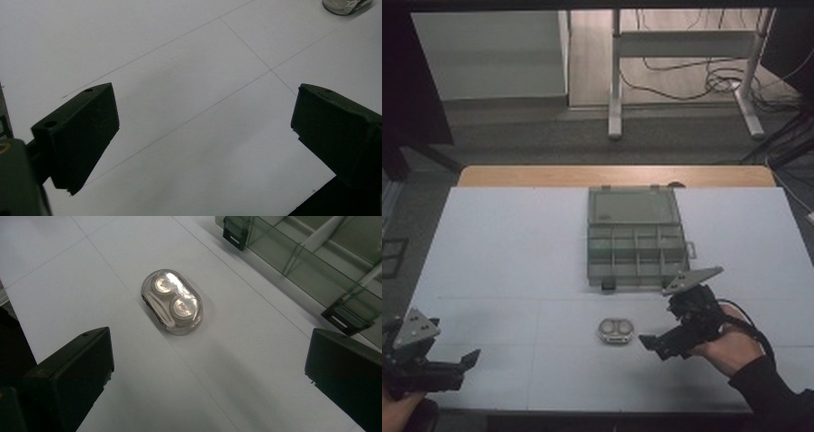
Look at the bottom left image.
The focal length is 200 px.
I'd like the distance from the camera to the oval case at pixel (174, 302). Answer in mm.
~167 millimeters.
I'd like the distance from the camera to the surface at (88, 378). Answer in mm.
~71 millimeters.
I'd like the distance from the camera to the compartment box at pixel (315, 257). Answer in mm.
~138 millimeters.
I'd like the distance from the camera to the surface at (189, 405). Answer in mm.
~153 millimeters.
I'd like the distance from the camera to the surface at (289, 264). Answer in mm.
~164 millimeters.
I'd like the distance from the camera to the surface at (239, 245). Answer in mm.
~186 millimeters.
